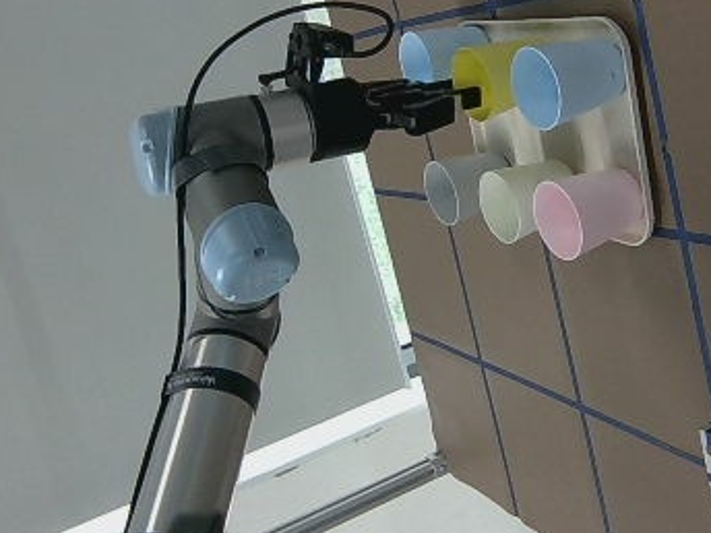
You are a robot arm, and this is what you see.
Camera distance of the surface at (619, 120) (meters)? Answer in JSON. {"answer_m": 0.87}
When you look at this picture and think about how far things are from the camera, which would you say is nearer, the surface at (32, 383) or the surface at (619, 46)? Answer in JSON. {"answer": "surface at (619, 46)"}
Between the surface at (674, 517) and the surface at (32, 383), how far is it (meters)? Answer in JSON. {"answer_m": 1.85}
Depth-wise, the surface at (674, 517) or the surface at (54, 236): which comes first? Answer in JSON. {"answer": "surface at (674, 517)"}
